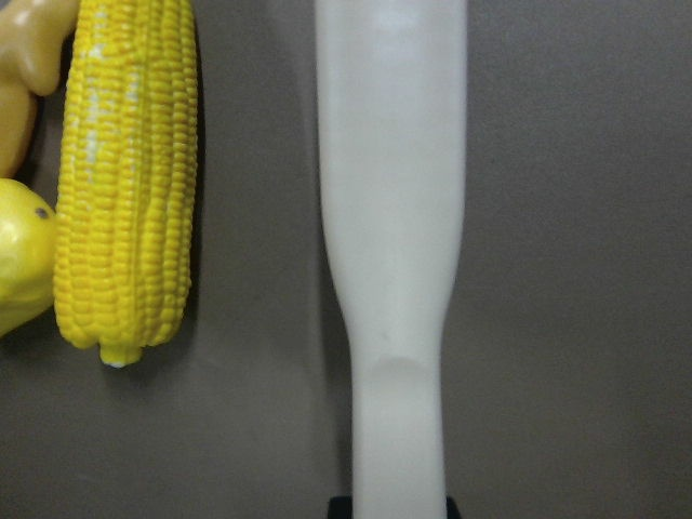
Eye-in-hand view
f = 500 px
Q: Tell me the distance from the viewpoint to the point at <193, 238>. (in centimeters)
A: approximately 23.5 centimeters
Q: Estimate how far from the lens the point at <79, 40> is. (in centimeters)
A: approximately 19.1 centimeters
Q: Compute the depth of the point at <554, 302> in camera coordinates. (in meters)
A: approximately 0.211 meters
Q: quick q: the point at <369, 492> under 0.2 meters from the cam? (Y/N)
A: Y
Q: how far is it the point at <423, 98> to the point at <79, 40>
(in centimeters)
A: approximately 15.1 centimeters
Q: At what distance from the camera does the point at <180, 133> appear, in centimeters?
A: approximately 20.1 centimeters
